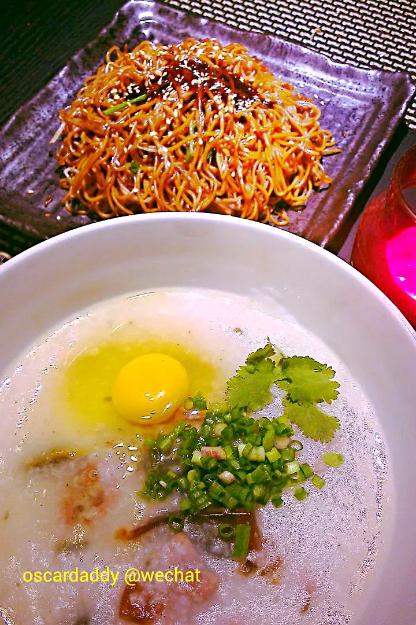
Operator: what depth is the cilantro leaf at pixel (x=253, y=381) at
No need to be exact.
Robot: 37 cm from the camera.
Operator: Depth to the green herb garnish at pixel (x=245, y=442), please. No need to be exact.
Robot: Close to 35 cm.
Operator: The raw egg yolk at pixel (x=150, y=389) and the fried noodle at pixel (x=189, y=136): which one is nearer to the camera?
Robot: It looks like the raw egg yolk is nearer.
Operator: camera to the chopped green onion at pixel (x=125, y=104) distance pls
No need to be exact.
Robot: 55 cm from the camera.
